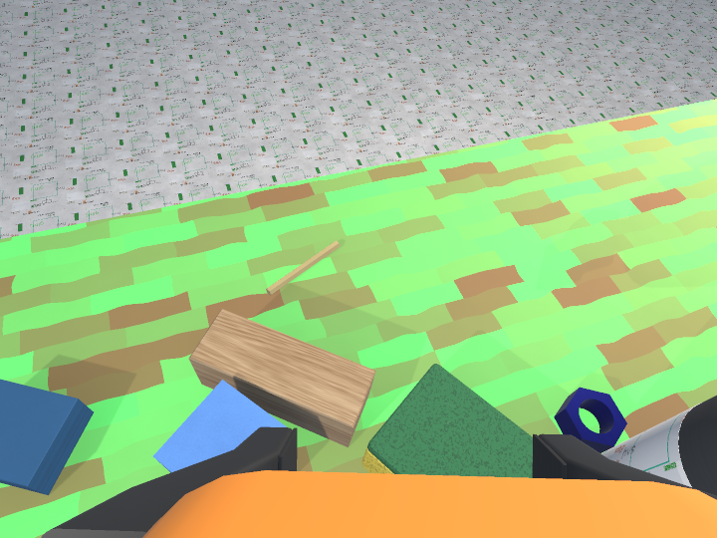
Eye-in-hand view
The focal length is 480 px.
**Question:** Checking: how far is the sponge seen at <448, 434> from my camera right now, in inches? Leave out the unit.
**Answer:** 10

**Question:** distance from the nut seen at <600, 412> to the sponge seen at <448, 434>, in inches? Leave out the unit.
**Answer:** 5

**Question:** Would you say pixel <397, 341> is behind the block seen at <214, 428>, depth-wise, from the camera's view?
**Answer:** yep

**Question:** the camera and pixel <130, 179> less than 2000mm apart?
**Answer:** yep

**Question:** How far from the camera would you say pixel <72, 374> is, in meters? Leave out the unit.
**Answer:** 0.29

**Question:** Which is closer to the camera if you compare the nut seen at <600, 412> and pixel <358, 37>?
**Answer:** nut seen at <600, 412>

